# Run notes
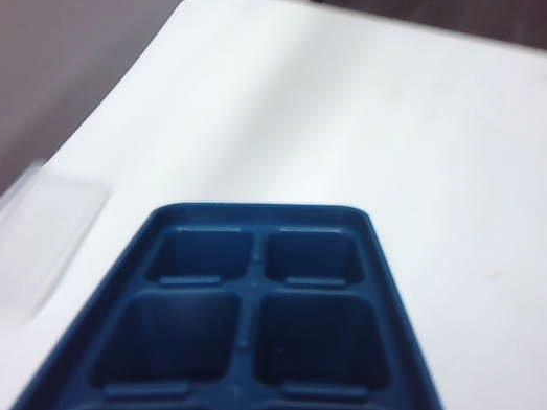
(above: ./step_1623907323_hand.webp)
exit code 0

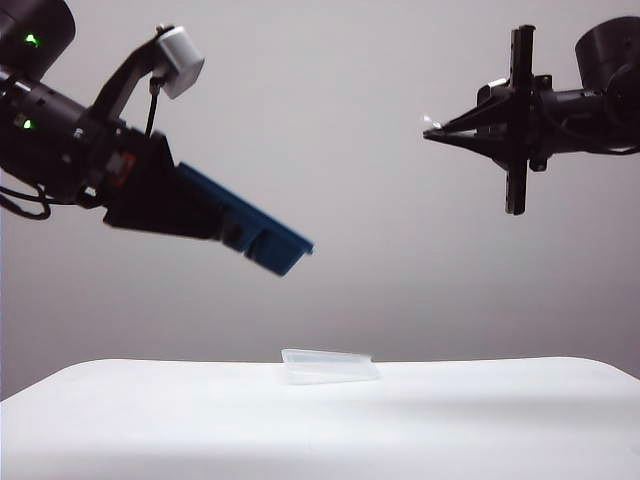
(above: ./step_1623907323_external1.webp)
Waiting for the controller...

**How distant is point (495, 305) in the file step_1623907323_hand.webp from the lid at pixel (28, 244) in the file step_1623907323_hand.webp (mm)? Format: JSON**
{"result_mm": 320}

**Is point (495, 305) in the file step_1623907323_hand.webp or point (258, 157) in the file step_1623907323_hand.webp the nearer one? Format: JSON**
{"result": "point (495, 305) in the file step_1623907323_hand.webp"}

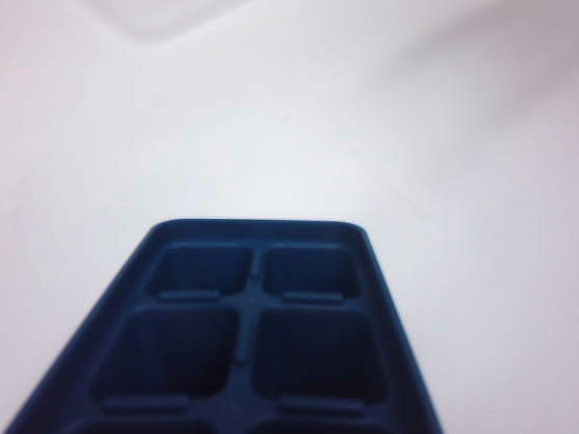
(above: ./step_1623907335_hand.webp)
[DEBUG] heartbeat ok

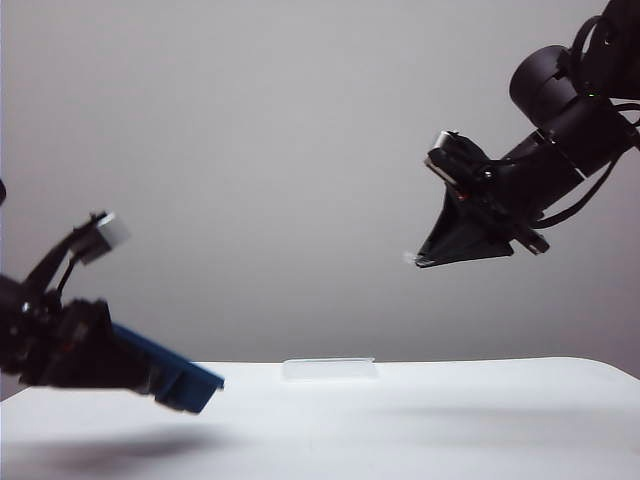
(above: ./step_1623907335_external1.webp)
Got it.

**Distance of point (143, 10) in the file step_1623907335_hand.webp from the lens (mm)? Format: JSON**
{"result_mm": 251}

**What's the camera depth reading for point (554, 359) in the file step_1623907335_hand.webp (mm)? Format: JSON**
{"result_mm": 193}

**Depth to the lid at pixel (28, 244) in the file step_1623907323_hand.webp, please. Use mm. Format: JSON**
{"result_mm": 349}

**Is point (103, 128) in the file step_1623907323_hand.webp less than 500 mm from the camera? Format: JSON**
{"result": true}

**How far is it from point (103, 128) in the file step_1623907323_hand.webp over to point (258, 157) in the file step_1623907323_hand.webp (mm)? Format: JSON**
{"result_mm": 141}

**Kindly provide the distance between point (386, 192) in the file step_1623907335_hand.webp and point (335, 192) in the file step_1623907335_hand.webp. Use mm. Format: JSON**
{"result_mm": 26}

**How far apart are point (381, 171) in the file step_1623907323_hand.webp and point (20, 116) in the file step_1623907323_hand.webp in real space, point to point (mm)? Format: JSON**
{"result_mm": 583}

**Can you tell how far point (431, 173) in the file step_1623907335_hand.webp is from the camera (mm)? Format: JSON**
{"result_mm": 234}

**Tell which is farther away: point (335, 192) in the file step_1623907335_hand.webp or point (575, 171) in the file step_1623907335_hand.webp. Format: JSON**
{"result": "point (575, 171) in the file step_1623907335_hand.webp"}

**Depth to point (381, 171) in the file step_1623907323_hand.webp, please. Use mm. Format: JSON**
{"result_mm": 367}

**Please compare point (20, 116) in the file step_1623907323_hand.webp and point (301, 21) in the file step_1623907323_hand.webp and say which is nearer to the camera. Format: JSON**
{"result": "point (301, 21) in the file step_1623907323_hand.webp"}

